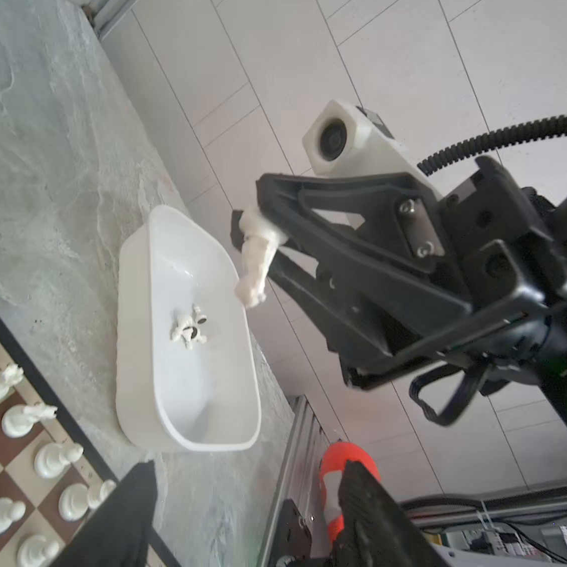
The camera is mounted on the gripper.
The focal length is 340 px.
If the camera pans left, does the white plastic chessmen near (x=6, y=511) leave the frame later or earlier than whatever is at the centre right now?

later

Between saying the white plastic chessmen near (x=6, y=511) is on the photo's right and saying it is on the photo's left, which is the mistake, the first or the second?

the first

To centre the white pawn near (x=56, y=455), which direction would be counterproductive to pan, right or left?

right

